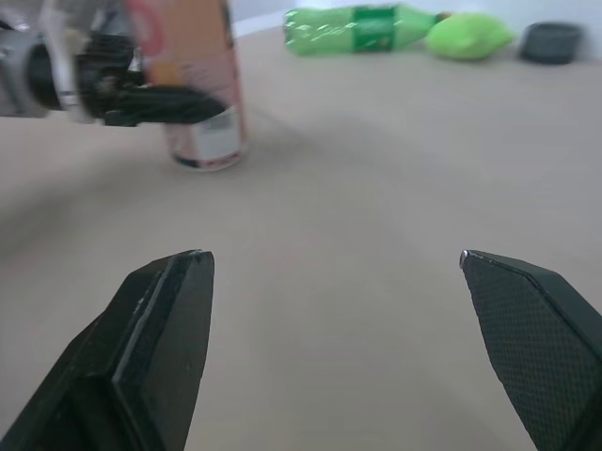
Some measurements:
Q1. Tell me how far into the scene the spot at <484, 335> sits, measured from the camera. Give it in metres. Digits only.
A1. 0.091

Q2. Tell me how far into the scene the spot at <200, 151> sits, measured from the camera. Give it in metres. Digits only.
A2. 0.323

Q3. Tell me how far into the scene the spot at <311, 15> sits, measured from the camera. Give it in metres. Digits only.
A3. 0.555

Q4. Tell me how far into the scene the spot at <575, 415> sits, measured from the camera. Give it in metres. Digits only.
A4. 0.061

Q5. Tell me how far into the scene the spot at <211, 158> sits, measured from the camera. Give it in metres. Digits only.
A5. 0.328

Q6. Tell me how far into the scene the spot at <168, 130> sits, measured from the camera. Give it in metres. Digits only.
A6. 0.320

